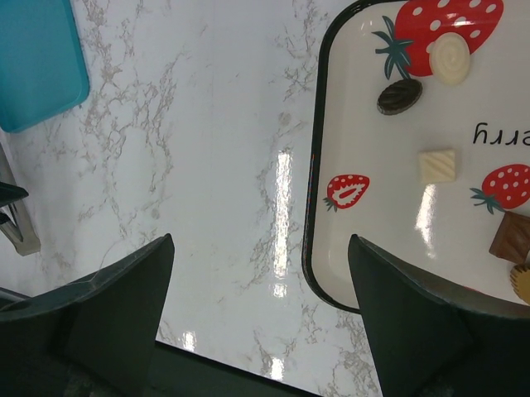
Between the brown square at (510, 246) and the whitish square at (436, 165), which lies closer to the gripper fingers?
whitish square
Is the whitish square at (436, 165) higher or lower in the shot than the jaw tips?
higher
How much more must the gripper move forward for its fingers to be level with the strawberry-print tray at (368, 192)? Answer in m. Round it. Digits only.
0.11
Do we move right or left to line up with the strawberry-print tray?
right
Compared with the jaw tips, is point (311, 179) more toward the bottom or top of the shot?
top
